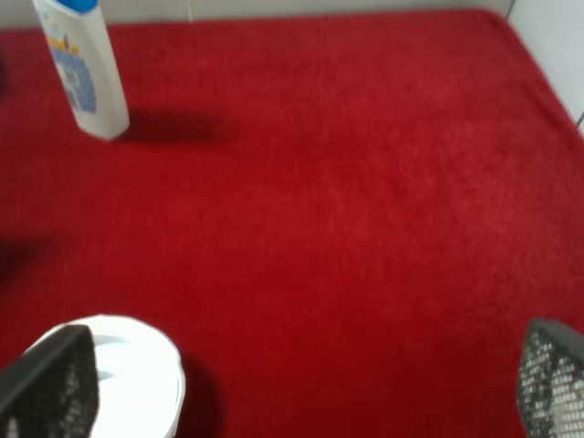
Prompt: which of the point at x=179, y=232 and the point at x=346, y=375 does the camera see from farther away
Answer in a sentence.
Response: Of the two, the point at x=179, y=232 and the point at x=346, y=375, the farther is the point at x=179, y=232.

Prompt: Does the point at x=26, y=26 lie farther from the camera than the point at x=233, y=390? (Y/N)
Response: Y

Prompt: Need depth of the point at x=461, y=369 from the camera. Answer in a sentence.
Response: The point at x=461, y=369 lies at roughly 38.1 cm from the camera.

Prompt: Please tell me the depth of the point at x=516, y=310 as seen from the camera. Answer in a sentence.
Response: Looking through the camera, the point at x=516, y=310 is about 41.1 cm away.

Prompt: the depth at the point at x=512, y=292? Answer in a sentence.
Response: The point at x=512, y=292 lies at roughly 42.0 cm from the camera.

